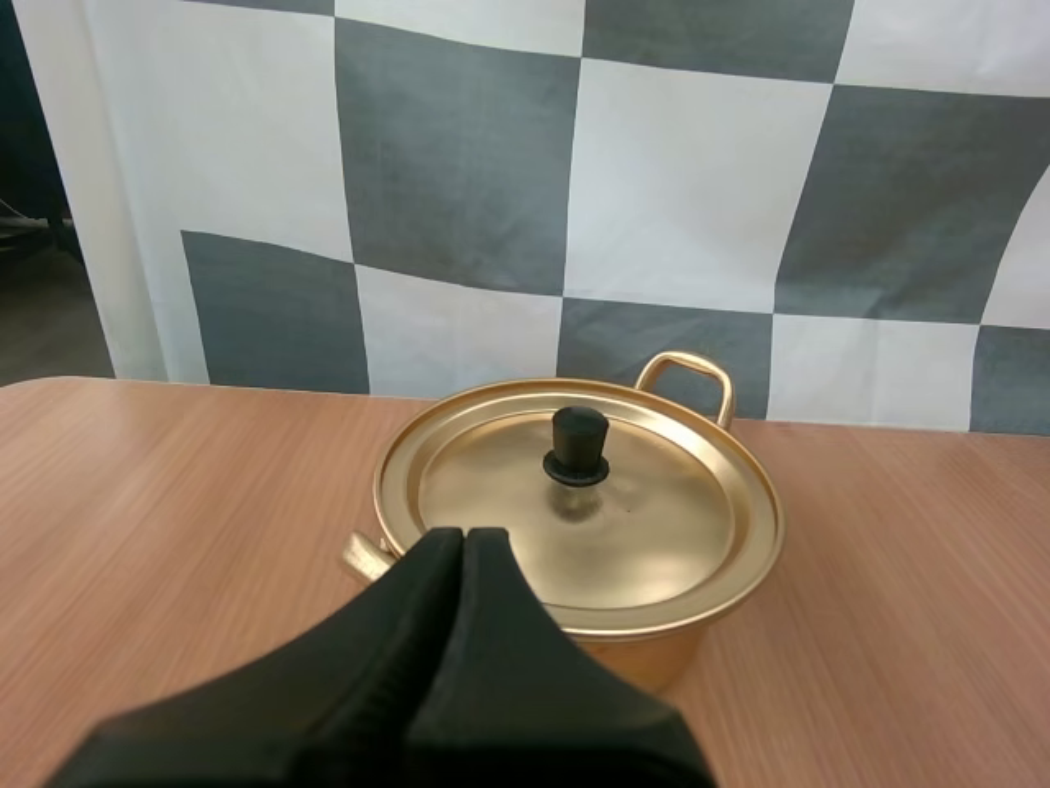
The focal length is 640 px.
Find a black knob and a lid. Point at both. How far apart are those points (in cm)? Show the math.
Black knob: at (578, 463), depth ~ 26.1 cm
Lid: at (643, 521), depth ~ 24.9 cm
Gap across the image ~ 3.3 cm
Depth gap = 26.1 - 24.9 = 1.2 cm
Distance = sqrt(gap across the image**2 + depth gap**2) = sqrt(3.3**2 + 1.2**2) = 3.5 cm
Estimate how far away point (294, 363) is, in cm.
53.1
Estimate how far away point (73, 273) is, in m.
2.674
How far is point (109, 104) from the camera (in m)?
0.445
